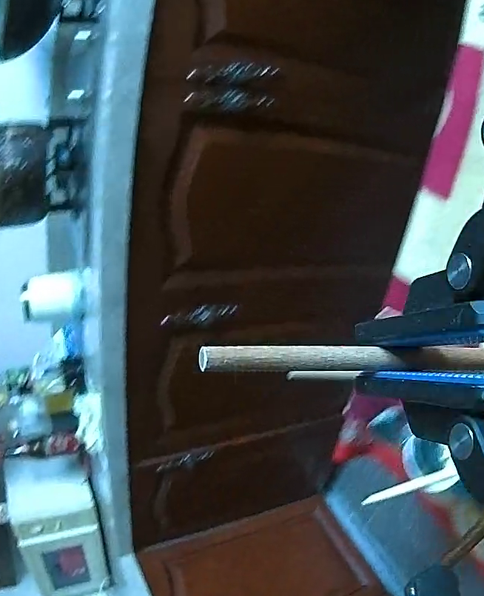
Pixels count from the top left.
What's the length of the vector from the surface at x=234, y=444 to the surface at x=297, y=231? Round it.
They're about 56 centimeters apart.
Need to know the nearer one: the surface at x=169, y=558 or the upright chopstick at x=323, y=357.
I'd say the upright chopstick at x=323, y=357.
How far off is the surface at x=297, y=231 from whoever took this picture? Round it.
It's 88 centimeters away.
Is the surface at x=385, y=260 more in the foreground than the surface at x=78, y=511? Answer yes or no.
yes
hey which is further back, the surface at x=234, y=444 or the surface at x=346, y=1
The surface at x=234, y=444 is the more distant one.
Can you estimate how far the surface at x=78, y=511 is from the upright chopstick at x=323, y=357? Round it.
roughly 141 centimeters
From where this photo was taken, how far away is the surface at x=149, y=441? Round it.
The surface at x=149, y=441 sits about 97 centimeters away.
